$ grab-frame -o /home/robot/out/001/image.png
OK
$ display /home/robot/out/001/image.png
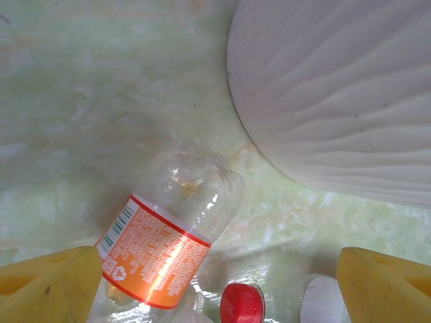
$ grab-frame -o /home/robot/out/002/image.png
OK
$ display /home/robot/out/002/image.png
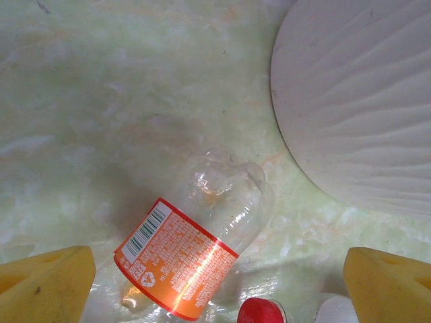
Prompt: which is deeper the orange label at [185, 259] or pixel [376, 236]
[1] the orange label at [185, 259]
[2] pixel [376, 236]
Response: 2

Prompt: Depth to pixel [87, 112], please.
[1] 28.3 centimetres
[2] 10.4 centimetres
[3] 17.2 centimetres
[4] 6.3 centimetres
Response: 3

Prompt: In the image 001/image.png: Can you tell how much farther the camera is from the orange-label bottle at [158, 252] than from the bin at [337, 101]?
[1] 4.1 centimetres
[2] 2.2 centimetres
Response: 2

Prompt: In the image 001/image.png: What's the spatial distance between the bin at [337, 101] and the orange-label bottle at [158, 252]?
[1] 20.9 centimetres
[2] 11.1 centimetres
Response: 2

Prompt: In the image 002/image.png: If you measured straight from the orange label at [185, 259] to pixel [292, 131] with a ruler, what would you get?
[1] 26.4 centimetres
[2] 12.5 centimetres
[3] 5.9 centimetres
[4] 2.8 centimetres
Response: 2

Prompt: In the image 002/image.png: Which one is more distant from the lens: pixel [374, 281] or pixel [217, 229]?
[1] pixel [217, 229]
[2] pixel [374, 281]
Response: 1

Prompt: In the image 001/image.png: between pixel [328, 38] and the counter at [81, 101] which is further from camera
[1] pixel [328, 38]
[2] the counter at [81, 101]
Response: 2

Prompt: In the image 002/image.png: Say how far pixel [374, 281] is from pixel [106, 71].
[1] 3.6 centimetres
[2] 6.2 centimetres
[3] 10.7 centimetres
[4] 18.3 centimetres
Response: 4

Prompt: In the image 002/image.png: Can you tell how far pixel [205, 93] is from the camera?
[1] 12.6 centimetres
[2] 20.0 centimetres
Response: 2

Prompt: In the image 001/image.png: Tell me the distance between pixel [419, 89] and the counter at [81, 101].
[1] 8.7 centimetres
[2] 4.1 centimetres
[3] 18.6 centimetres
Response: 3

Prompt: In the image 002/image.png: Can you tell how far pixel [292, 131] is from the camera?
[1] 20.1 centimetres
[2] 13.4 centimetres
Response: 1

